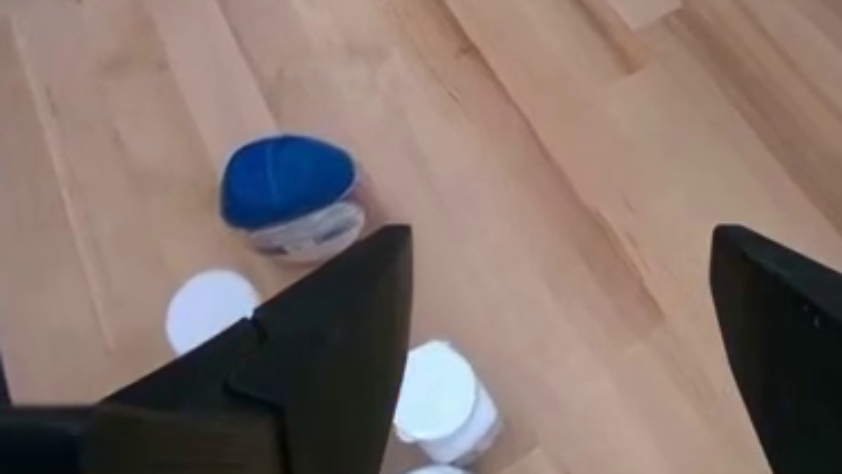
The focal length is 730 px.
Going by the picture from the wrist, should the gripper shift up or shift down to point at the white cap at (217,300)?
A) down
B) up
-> A)
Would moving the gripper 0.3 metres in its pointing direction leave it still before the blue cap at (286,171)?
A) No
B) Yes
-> A)
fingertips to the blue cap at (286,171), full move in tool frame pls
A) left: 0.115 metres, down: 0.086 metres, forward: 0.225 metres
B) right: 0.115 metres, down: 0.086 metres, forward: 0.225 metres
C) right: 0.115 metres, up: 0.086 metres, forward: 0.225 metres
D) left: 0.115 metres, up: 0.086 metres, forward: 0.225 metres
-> A)
